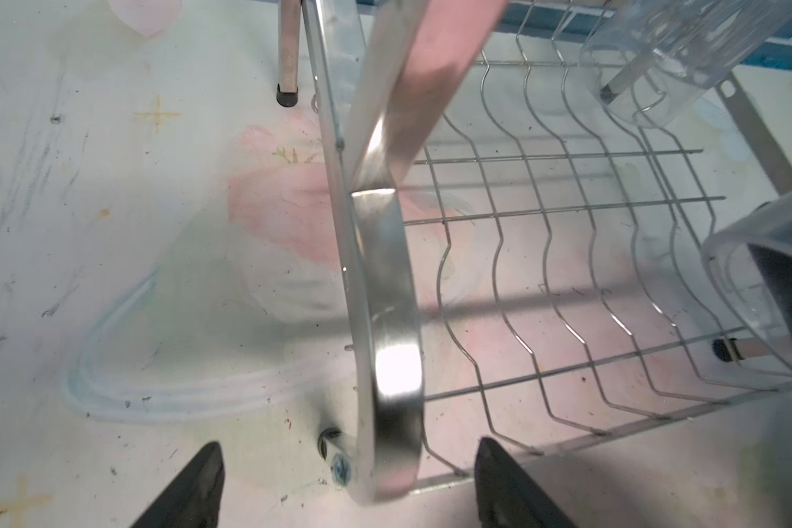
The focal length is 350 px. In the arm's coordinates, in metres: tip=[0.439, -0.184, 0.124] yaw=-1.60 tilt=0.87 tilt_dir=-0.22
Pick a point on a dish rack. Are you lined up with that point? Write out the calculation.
Dish rack: at (542, 323)
Where the gripper would land if lowered straight down: (300, 429)
Offset right in the image ~ 0.166 m
Offset up in the image ~ 0.059 m
Image right, in the arm's axes = (cos(yaw), sin(yaw)) = (cos(-1.60), sin(-1.60)) = (-0.029, -1.000)
Image up, in the arm's axes = (-sin(yaw), cos(yaw)) = (1.000, -0.029)
Move = offset right * image right + offset up * image up = 0.166 * (-0.029, -1.000) + 0.059 * (1.000, -0.029) = (0.054, -0.168) m
Target = tip + move = (0.439, -0.184) + (0.054, -0.168) = (0.493, -0.352) m
Length of the move = sqrt(0.054**2 + (-0.168)**2) = 0.176 m
Lined up (within 0.02 m)? 0.176 >= 0.02, so no
